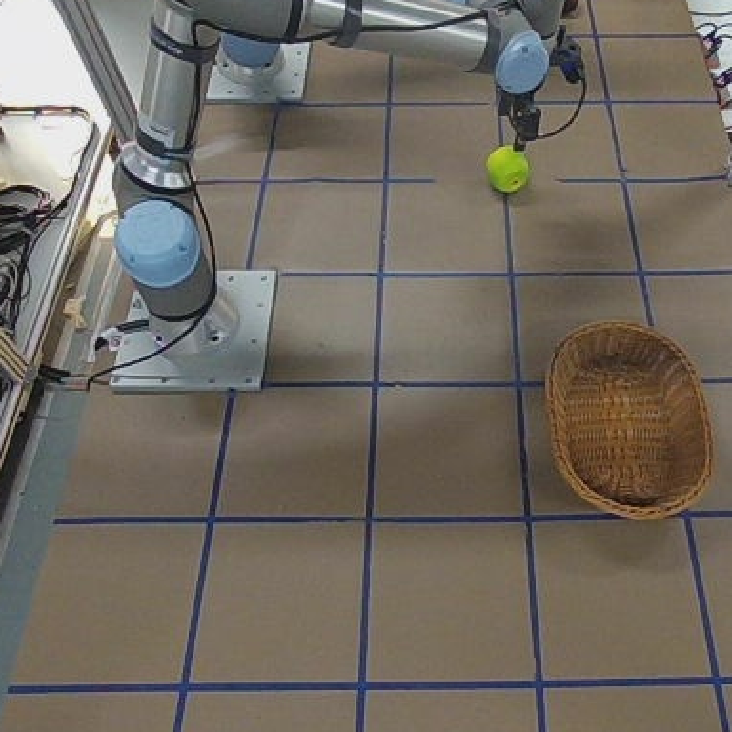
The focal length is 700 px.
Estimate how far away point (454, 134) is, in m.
1.499
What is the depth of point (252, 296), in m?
1.264
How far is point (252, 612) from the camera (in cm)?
99.6
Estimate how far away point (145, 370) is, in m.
1.179
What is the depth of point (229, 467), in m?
1.109
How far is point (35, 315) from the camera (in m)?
2.079
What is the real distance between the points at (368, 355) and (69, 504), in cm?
52.2
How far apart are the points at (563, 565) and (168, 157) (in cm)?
83.9
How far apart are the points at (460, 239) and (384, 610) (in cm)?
71.7
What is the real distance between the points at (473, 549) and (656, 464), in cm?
31.4
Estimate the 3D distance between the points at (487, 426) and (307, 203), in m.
0.605
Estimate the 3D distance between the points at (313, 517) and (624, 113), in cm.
110.0
